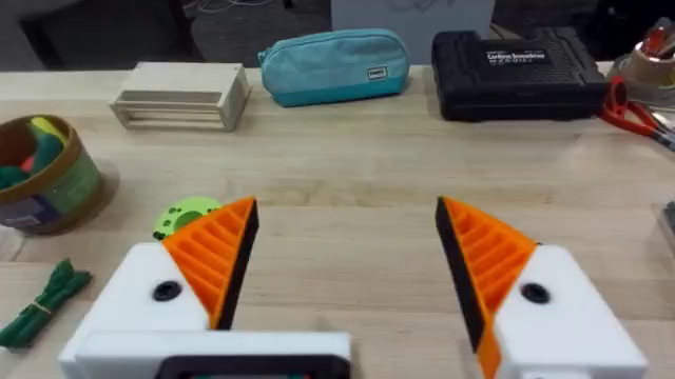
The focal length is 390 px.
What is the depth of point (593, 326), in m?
0.152
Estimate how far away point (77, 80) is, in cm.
72.2
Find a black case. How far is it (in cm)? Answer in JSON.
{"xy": [507, 79], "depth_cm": 54.9}
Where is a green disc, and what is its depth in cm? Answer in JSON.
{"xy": [191, 208], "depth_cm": 48.9}
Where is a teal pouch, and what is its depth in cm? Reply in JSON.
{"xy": [345, 64], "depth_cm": 60.2}
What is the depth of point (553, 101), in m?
0.551
